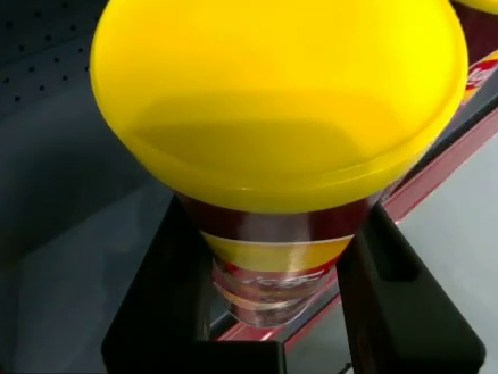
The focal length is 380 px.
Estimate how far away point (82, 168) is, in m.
0.357
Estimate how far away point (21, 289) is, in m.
0.294
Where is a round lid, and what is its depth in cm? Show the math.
Location: (279, 79)
Opposite edges: (94, 92), (462, 92)
Span in the image = 462 - 94 = 368 px
Real span: about 5.6 cm
Distance from the camera = focal length * real span / span in the image = 380 * 5.6 / 368 = 5.8 cm
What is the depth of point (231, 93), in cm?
5.6
